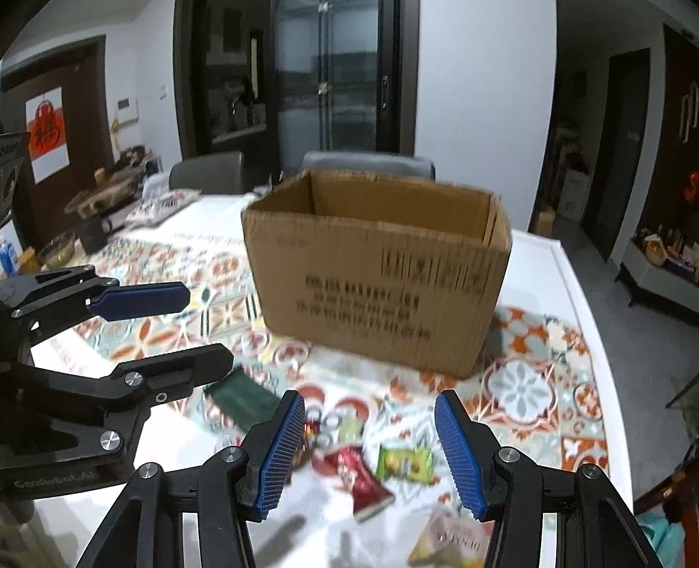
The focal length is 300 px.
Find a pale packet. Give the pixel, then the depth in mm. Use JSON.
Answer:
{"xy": [453, 545], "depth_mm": 130}

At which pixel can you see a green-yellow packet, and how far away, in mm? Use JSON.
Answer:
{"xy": [404, 462], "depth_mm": 200}

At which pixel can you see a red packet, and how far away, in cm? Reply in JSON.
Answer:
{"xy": [360, 477], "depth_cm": 18.7}

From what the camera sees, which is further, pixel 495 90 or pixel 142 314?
pixel 495 90

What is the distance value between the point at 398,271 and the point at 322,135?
1531 millimetres

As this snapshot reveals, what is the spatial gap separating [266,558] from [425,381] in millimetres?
220

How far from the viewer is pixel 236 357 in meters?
0.315

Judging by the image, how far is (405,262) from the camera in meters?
0.223

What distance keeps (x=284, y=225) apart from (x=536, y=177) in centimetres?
132.3

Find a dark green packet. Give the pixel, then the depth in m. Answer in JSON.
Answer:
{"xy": [243, 399], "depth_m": 0.251}

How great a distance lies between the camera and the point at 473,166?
1217 millimetres

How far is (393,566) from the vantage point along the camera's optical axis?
139 millimetres

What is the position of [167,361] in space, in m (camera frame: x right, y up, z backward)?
(-0.074, -0.029, -0.103)

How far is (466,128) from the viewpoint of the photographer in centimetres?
113.4

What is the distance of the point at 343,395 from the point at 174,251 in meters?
0.498

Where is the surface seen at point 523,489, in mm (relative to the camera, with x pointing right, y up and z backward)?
(45, -52, -54)

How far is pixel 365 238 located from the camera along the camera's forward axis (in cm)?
22.3

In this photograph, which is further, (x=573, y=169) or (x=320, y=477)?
(x=573, y=169)

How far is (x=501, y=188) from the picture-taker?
3.986 feet

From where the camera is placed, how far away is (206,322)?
36.8 cm

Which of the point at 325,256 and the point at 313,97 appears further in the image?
the point at 313,97
